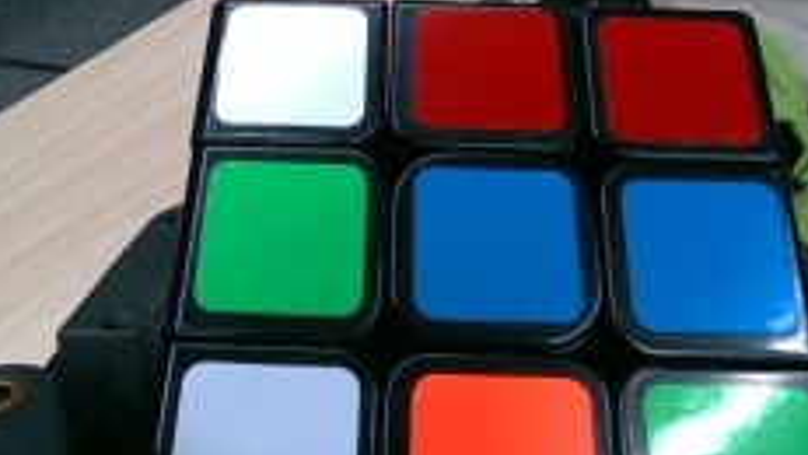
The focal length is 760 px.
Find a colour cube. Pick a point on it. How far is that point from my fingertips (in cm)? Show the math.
Where the fingertips would meet: at (452, 264), depth ≈ 11.4 cm
Colour cube: at (494, 404), depth ≈ 7.0 cm
Forward = object depth - fingertip depth = 7.0 - 11.4 = -4.4 cm
Right of the fingertips ≈ 0.0 cm
Down from the fingertips ≈ 1.0 cm
Distance = √(forward² + right² + down²) = √((-4.4)² + 0.0² + 1.0²) = 4.5 cm
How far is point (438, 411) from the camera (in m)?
0.069
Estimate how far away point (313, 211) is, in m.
0.078
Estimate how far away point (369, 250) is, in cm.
7.6
